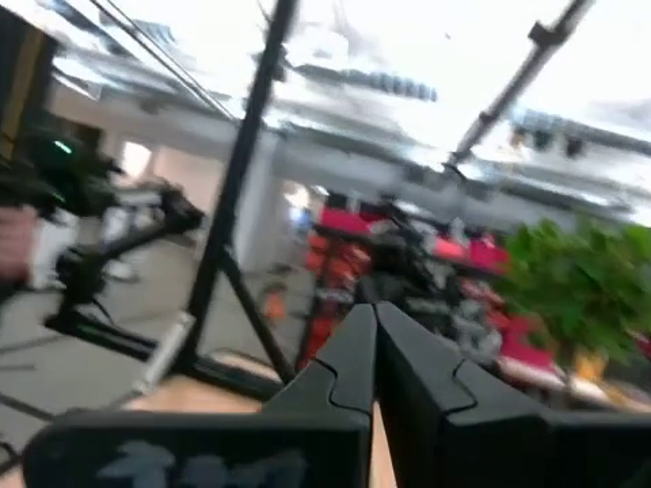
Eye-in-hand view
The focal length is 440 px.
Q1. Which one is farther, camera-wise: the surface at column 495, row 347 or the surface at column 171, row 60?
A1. the surface at column 171, row 60

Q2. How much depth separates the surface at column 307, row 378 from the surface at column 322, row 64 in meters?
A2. 3.71 m

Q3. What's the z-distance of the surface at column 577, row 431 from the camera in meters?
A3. 0.03 m

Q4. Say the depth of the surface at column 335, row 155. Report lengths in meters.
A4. 4.76 m

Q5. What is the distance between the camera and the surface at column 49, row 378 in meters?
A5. 2.14 m

